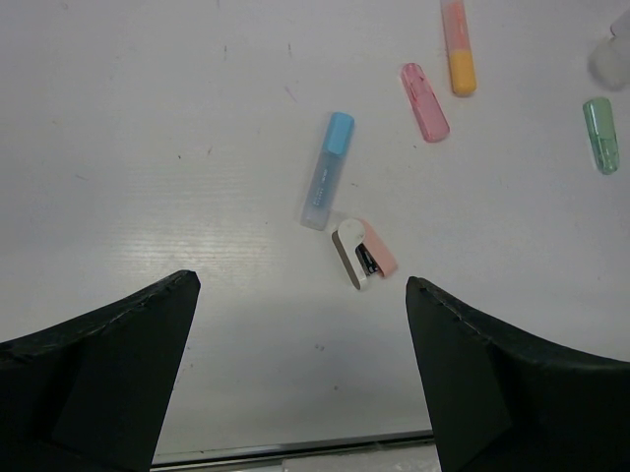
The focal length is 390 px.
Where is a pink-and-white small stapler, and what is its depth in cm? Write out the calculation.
Location: (366, 256)
Edges: (346, 219), (374, 272)
Span in pixels = sqrt((374 - 346)^2 + (272 - 219)^2) = 60 px
Real span ≈ 5.5 cm
Distance = focal length * real span / span in pixels = 390 * 5.5 / 60 = 35.8 cm
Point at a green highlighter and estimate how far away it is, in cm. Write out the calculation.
Location: (598, 110)
Edges: (595, 99), (611, 173)
Span in pixels = sqrt((611 - 595)^2 + (173 - 99)^2) = 76 px
Real span ≈ 8.5 cm
Distance = focal length * real span / span in pixels = 390 * 8.5 / 76 = 43.6 cm
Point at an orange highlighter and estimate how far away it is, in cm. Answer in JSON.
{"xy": [454, 15], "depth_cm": 40.8}
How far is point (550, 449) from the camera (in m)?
0.06
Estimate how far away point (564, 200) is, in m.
0.41
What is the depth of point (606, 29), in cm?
45.1
